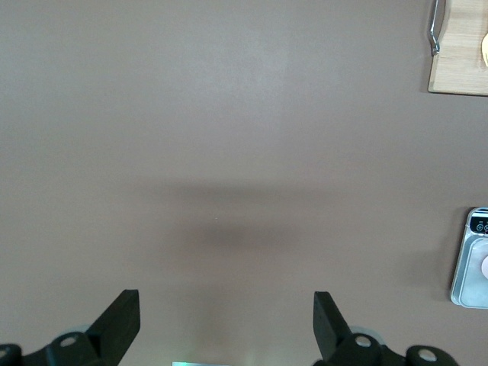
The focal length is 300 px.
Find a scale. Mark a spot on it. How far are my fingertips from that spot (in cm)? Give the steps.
Where the fingertips would meet: at (227, 298), depth ≈ 16.4 cm
Scale: at (473, 259), depth ≈ 55.1 cm
Ahead = object depth - fingertip depth = 55.1 - 16.4 = 38.7 cm
Right of the fingertips ≈ 43.7 cm
Down from the fingertips ≈ 7.6 cm
Total distance = √(ahead² + right² + down²) = √(38.7² + 43.7² + 7.6²) = 58.9 cm
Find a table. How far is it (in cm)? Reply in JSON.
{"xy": [225, 308], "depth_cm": 61.5}
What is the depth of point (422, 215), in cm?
56.7
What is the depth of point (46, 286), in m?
0.61
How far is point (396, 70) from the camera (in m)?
0.51
